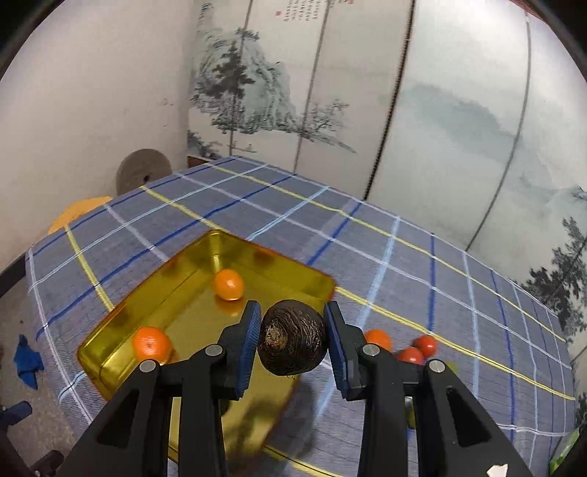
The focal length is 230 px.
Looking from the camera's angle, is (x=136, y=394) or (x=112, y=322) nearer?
(x=136, y=394)

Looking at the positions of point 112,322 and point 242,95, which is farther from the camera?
point 242,95

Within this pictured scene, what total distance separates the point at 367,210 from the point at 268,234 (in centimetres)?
27.7

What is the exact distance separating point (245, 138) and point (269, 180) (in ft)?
3.003

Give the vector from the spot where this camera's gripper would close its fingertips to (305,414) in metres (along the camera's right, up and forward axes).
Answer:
(0.011, -0.120, 0.041)

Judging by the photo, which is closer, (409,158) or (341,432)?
(341,432)

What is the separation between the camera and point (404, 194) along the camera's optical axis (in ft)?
2.628

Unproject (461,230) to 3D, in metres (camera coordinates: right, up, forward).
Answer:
(0.686, 0.075, 0.723)

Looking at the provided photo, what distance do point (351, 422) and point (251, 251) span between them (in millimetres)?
231

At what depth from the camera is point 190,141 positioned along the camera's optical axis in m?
1.554

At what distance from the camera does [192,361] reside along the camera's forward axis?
0.221ft

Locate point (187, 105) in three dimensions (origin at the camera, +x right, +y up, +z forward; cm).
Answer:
(-84.0, 115.2, 140.1)

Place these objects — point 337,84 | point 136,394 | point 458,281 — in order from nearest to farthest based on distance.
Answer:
1. point 136,394
2. point 458,281
3. point 337,84

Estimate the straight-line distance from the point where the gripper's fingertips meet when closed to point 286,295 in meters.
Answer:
0.158

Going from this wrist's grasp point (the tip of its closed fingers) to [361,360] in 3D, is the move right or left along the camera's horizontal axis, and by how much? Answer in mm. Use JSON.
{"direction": "right", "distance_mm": 24}

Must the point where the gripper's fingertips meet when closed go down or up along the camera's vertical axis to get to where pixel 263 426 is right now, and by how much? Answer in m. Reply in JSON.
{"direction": "down", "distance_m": 0.123}

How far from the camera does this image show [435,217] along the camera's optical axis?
30.18 inches

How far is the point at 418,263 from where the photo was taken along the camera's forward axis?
0.392 meters

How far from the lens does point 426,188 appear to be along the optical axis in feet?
2.415

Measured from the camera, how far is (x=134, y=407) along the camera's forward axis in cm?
4.6

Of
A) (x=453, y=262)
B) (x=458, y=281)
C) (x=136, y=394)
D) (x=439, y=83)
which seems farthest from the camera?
(x=439, y=83)

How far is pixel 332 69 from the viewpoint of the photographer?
0.795m

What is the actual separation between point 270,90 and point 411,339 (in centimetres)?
132.2

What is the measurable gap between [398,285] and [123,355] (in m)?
0.393

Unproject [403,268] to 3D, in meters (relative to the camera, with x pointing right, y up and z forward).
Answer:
(0.200, -0.036, 0.372)

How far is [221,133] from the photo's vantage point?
1.367m

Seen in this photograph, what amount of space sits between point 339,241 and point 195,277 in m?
0.252
